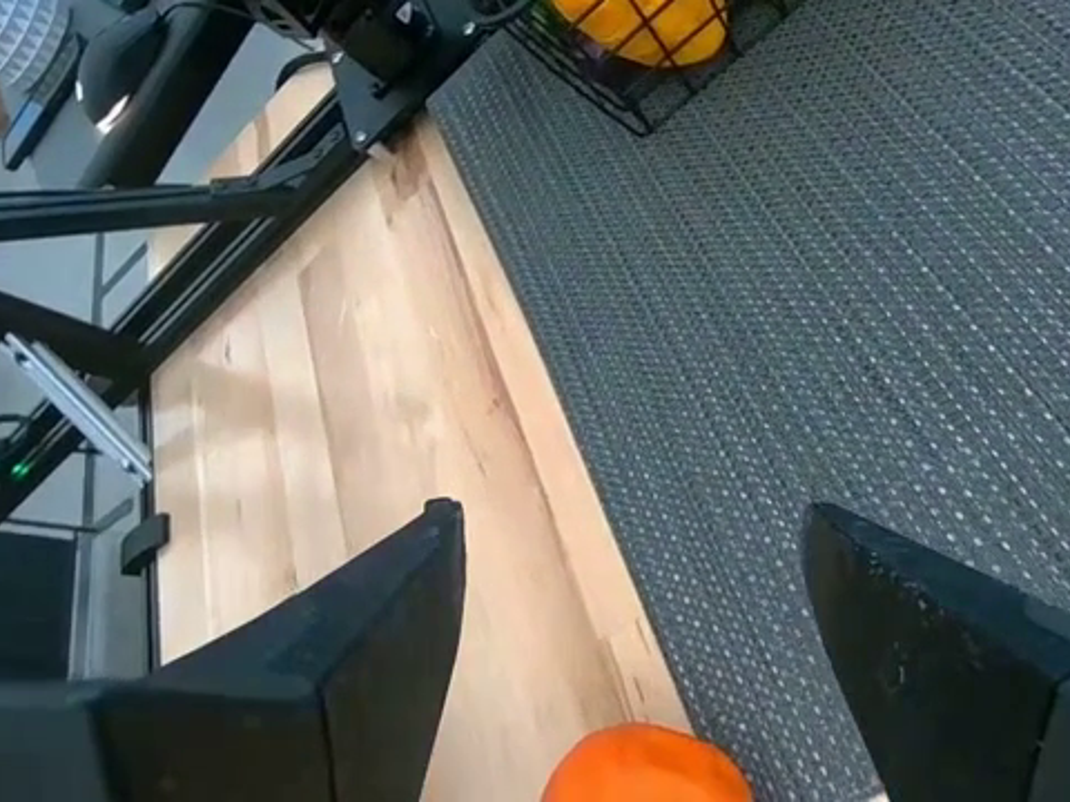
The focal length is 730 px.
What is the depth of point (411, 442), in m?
0.422
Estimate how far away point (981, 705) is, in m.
0.067
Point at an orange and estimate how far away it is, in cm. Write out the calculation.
Pixel: (638, 760)
Edge pixels: (560, 763), (732, 763)
Apparent span = 732 − 560 = 172 px
Actual span ≈ 5.8 cm
Depth = focal length × actual span ÷ apparent span = 730 × 5.8 ÷ 172 = 24.6 cm
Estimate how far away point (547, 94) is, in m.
0.444
